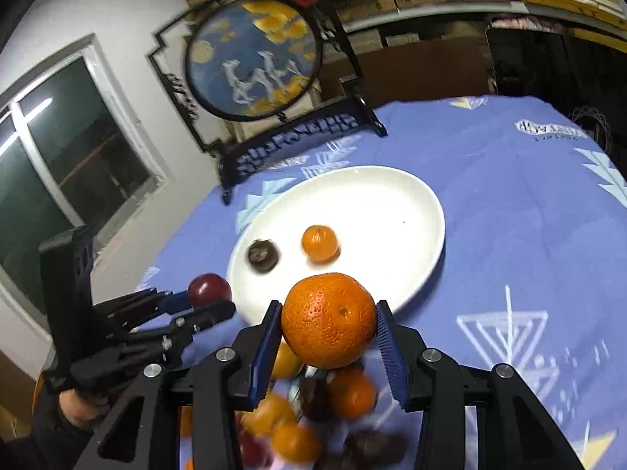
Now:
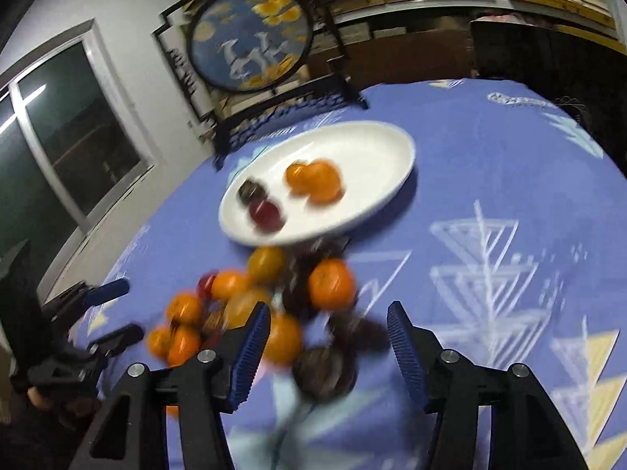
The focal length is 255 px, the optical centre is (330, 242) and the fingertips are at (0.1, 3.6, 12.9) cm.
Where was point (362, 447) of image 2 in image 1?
out of view
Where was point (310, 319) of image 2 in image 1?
[328, 433]
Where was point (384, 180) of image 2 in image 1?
[411, 262]
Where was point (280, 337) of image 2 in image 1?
[300, 442]
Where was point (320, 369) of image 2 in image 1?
out of view
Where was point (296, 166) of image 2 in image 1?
[311, 233]
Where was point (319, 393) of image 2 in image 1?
out of view
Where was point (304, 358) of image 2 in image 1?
[324, 463]
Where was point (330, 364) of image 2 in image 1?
out of view
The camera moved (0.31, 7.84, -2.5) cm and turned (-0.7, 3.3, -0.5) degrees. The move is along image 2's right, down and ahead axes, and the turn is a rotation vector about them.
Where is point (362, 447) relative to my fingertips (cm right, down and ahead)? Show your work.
In image 1: out of view, so can't triangulate
Estimated depth ≈ 11.2 cm
Right of the camera ≈ 1.9 cm
Down from the camera ≈ 12.0 cm
From the fingertips = (right, down, depth) - fingertips = (1.9, 12.0, 11.2) - (0.1, 3.6, 12.9) = (1.8, 8.4, -1.7) cm
Between the fingers? no
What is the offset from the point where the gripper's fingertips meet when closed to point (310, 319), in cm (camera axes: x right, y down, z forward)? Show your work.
In image 1: (328, 433)
Lens distortion: too large to triangulate
Estimated depth ≈ 19.6 cm
Right of the camera ≈ -1.6 cm
Down from the camera ≈ 6.2 cm
From the fingertips = (right, down, depth) - fingertips = (-1.6, 6.2, 19.6) - (0.1, 3.6, 12.9) = (-1.7, 2.6, 6.7) cm
Between the fingers? no
